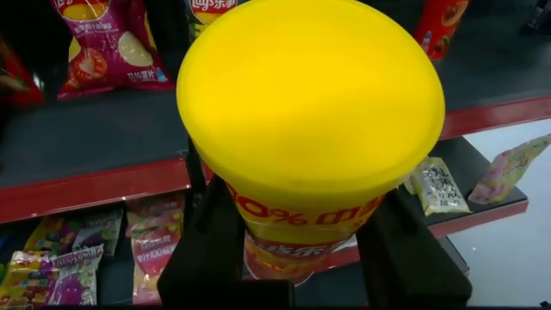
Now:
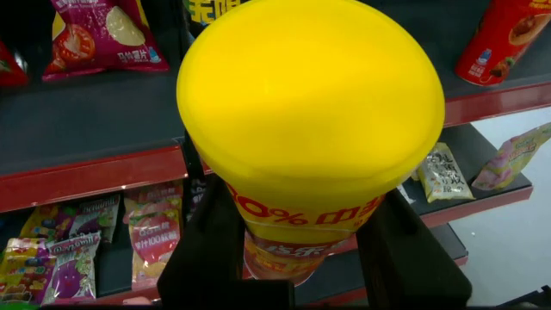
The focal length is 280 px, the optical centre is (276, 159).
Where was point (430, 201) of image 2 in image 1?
[427, 215]
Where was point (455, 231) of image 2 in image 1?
[455, 245]
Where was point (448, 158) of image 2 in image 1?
[444, 172]
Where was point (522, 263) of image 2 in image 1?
[524, 279]
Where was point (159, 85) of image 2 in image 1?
[165, 103]
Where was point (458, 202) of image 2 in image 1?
[455, 216]
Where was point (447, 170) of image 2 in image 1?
[443, 184]
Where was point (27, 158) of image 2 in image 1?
[43, 170]
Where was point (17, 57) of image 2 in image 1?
[35, 77]
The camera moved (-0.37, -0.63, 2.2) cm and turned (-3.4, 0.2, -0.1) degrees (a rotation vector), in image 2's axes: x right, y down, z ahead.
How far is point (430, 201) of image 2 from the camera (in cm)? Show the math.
In image 1: (427, 215)
Lens distortion: small
Corrected for the turn = (427, 215) rotated by (3.4, -0.2, 0.1) degrees = (424, 198)
Parallax in x = 424 - 430 = -6 px, too small to triangulate
Depth by eye ~ 74.7 cm
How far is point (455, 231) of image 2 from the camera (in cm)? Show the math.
In image 1: (455, 245)
Lens distortion: small
Corrected for the turn = (455, 245) rotated by (3.4, -0.2, 0.1) degrees = (451, 227)
Parallax in x = 451 - 455 = -4 px, too small to triangulate
Depth by eye ~ 128.8 cm
